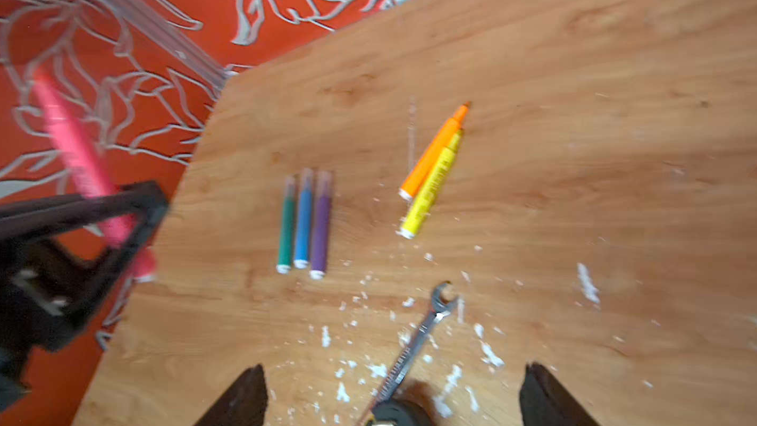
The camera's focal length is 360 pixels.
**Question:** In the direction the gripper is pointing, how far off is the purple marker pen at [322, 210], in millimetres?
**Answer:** around 324 mm

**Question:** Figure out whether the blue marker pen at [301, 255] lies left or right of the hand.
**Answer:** left

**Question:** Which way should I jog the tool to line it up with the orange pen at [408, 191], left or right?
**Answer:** right

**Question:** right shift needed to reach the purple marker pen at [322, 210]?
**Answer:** no

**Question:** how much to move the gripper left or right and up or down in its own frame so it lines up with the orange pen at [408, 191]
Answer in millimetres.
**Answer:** 18 mm right / 97 mm down

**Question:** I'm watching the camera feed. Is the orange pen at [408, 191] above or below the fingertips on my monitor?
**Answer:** above

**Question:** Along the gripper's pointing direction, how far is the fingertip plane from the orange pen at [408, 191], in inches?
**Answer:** around 11.0 in

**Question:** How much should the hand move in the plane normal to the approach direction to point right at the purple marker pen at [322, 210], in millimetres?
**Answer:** 85 mm left / 147 mm down

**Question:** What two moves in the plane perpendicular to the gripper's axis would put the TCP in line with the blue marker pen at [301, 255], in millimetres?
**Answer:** 108 mm left / 183 mm down

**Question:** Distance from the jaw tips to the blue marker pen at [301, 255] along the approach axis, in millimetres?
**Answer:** around 287 mm

